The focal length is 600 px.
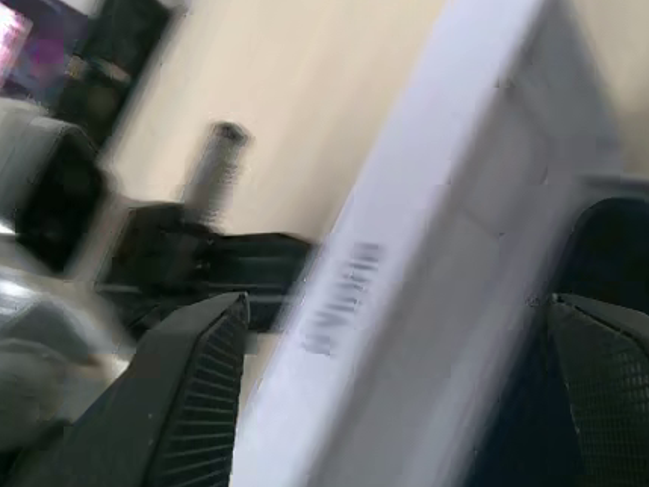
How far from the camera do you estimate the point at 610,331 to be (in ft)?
0.261

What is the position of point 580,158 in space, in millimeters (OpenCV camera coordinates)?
(72, -24, 166)

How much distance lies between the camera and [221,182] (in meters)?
0.229

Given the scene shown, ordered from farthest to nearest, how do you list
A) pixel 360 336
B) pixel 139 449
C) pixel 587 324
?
pixel 360 336
pixel 587 324
pixel 139 449

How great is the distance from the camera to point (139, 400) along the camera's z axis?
0.216ft

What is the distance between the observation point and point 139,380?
6.9 cm

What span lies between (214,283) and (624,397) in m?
0.153

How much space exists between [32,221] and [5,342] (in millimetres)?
130

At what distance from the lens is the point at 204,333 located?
0.078m

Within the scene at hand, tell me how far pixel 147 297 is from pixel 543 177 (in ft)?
0.442

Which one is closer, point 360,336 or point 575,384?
point 575,384

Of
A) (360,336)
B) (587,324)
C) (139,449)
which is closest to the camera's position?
(139,449)

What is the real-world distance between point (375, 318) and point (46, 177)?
114 mm

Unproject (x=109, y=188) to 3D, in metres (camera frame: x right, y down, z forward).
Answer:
(-0.073, -0.019, 0.206)

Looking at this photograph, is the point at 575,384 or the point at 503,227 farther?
the point at 503,227

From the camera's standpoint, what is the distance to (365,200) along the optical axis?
0.137 metres

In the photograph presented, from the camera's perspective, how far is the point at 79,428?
2.48 inches

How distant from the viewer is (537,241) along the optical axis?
0.533 feet

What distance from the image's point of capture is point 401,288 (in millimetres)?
124

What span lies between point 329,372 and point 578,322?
52mm

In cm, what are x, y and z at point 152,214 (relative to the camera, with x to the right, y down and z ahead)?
(-6.1, -1.0, 21.4)

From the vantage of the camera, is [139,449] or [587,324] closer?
[139,449]

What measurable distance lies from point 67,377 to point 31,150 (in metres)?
0.158
